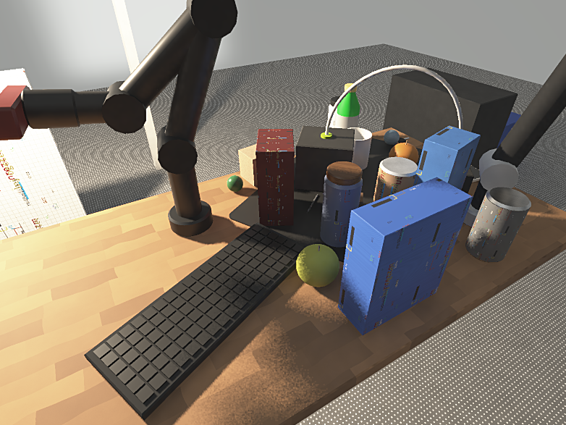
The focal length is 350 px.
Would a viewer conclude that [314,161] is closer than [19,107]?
No

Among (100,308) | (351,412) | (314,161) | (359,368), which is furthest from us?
(351,412)

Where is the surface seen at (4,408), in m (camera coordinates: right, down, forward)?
(-0.343, 0.241, 0.431)

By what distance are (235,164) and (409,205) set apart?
246.4 cm

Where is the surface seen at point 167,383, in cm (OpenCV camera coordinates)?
(-14.4, 21.3, 43.9)

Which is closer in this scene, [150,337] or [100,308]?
[150,337]

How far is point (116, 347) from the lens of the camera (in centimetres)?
47.5

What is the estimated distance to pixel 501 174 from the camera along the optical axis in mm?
628

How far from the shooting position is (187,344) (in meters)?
0.480

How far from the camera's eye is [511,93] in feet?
5.743

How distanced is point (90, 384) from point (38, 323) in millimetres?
151

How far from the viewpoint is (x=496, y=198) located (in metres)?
0.574

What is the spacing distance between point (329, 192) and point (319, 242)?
0.119m

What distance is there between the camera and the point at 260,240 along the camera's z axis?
64.9 cm

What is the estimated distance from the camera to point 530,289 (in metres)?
1.777

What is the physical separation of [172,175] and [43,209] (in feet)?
5.041

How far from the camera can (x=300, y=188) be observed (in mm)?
811
